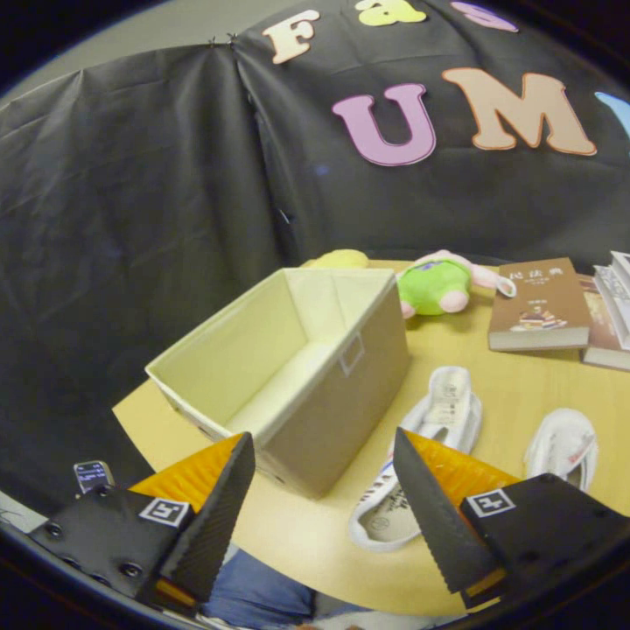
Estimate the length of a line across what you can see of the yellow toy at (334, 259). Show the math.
Real size: about 14.2 cm
Edges: (311, 259), (369, 259)
Size in pixels = 369 - 311 = 58 px
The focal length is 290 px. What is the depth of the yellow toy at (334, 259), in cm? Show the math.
Depth = focal length * real size / size in pixels = 290 * 14.2 / 58 = 71.0 cm
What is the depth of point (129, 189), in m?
0.592
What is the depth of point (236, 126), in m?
0.760
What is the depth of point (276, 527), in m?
0.240
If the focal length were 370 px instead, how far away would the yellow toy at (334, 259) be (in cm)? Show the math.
Depth = focal length * real size / size in pixels = 370 * 14.2 / 58 = 90.6 cm
